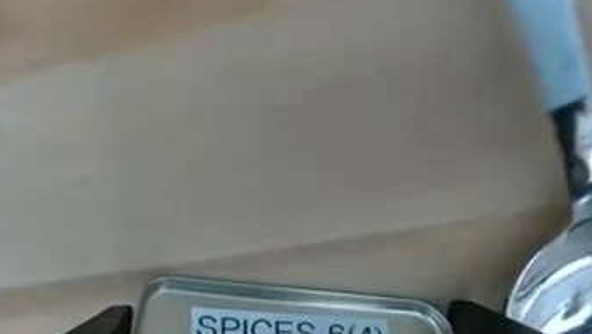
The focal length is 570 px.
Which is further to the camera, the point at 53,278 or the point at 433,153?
the point at 53,278

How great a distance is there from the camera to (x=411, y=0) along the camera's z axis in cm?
6.4

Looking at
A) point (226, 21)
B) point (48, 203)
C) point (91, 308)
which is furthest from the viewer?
point (91, 308)

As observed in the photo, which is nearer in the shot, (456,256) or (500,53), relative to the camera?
(500,53)

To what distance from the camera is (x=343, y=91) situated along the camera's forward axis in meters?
0.072

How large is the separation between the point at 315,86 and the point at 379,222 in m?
0.028

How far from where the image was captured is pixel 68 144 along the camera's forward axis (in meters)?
0.077

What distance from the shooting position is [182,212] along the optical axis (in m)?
0.088

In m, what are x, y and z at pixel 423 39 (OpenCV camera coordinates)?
(0.014, -0.014, 0.067)

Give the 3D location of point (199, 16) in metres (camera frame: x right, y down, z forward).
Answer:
(-0.011, -0.017, 0.065)

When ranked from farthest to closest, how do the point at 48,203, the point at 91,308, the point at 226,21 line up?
the point at 91,308, the point at 48,203, the point at 226,21

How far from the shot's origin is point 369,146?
7.8 centimetres

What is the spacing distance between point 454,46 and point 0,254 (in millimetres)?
81

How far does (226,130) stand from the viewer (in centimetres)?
7.6

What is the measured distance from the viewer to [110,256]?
9.6 centimetres

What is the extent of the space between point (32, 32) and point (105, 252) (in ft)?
0.140

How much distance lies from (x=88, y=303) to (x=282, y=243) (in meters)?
0.043

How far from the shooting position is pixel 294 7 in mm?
64

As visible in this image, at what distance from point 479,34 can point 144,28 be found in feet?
0.124

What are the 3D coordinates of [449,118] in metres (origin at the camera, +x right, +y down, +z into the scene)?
(0.019, -0.006, 0.075)

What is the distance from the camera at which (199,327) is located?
3.68 inches
